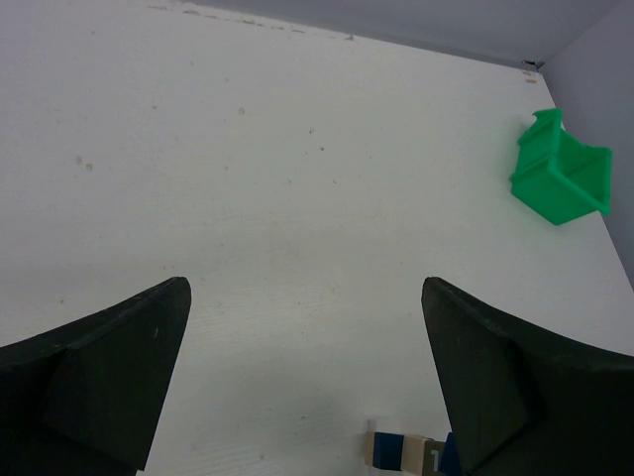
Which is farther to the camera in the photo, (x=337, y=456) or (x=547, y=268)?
(x=547, y=268)

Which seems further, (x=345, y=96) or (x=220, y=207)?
(x=345, y=96)

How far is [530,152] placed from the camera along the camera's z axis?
2.038 feet

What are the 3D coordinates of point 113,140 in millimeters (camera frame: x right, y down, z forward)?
(-217, -104, 395)

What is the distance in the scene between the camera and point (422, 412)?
0.432 m

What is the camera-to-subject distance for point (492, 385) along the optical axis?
3.45 inches

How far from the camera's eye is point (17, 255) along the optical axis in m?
0.328

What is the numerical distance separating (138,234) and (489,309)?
351mm

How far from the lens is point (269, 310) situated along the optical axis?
39.8 centimetres

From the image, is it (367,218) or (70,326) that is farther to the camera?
(367,218)

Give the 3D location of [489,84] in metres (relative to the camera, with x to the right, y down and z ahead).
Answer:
(0.303, -0.284, 0.696)

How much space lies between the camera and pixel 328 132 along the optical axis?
0.510 m

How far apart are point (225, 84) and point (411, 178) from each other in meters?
0.274

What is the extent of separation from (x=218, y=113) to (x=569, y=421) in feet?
1.516

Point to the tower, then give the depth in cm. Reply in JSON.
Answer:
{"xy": [391, 451], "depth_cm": 36.4}

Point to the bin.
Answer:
[561,174]

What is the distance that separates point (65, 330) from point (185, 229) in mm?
311

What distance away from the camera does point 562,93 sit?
793mm

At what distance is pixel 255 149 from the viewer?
0.457 metres
